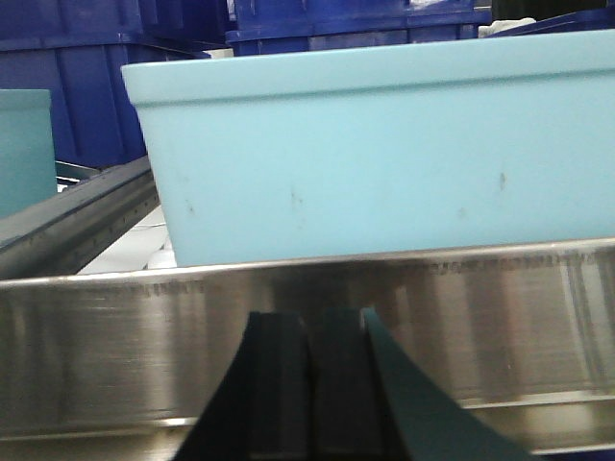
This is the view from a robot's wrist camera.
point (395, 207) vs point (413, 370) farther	point (395, 207)
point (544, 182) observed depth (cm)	22.8
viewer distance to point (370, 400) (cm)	8.1
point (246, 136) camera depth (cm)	21.6
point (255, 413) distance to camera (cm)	7.5
